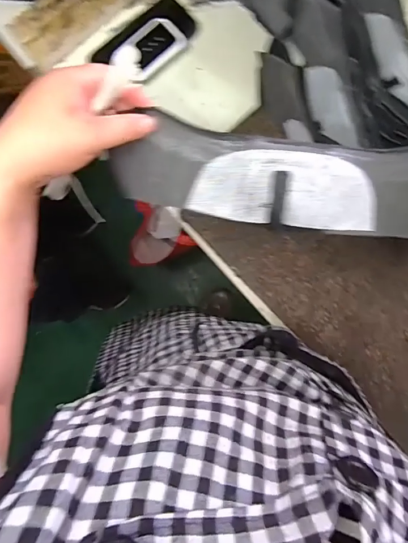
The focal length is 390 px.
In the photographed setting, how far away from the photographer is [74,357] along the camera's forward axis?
1203 mm

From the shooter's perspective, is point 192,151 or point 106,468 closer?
point 106,468

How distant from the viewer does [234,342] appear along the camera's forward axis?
1.345 ft

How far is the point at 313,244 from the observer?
1.724 ft

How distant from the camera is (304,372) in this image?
0.326 meters

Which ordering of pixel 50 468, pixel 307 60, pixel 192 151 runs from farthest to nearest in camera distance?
pixel 307 60, pixel 192 151, pixel 50 468

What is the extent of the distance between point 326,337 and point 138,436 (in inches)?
14.26

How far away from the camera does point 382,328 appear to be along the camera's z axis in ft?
1.684

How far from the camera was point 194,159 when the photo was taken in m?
0.319

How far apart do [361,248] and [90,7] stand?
1.704 ft

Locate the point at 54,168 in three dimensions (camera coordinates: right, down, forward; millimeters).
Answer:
(-108, -76, 283)

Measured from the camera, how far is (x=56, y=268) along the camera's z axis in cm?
137.1

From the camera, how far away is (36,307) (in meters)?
1.337

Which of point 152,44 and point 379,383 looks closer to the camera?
point 379,383

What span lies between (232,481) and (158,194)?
0.743ft

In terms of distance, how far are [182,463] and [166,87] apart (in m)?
0.546

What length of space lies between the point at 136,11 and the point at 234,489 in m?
0.661

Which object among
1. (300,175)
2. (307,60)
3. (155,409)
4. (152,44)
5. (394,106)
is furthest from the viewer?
(152,44)

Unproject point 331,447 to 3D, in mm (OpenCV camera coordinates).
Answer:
(78, 106, 236)

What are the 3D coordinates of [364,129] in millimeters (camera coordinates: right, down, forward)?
(195, -173, 450)

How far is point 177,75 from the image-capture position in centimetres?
58.4

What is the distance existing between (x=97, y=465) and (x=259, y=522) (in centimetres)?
8.4
